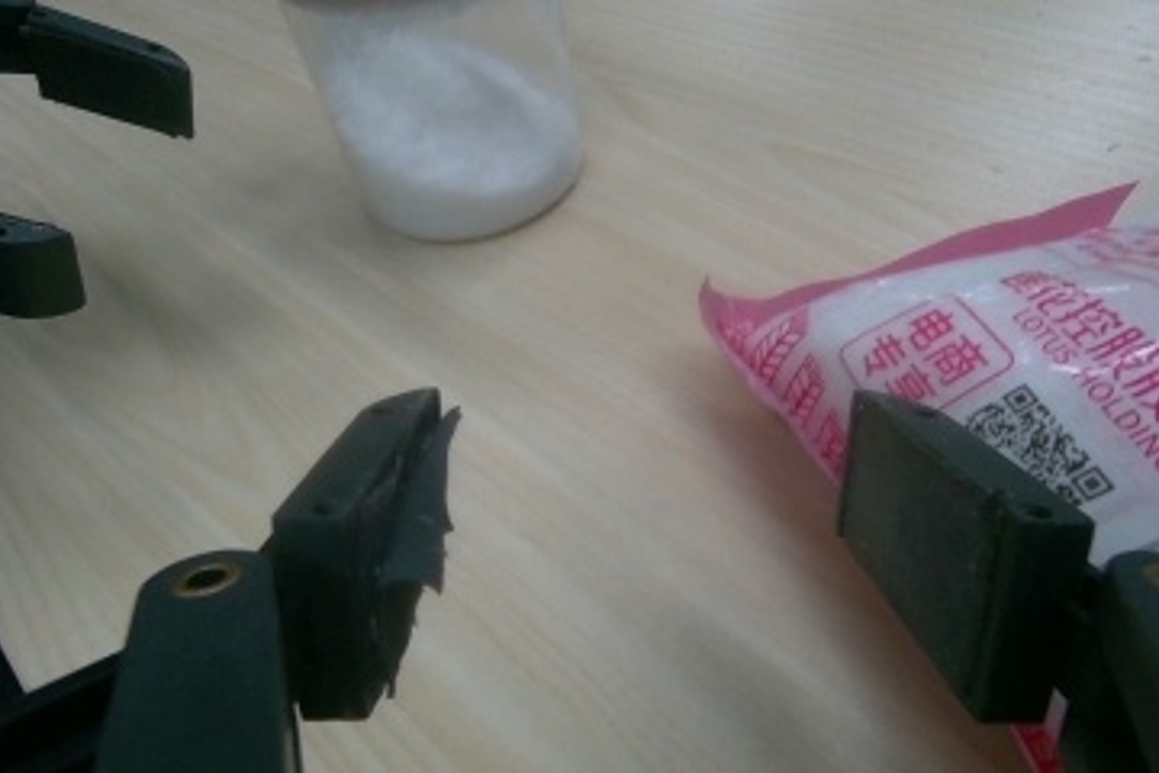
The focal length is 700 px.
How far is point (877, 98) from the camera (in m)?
0.253
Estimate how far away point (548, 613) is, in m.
0.149
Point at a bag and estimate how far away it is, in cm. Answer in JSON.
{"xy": [1060, 368], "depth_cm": 11.1}
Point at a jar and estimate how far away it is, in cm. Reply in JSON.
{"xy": [452, 111], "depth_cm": 19.3}
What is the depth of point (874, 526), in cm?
8.3
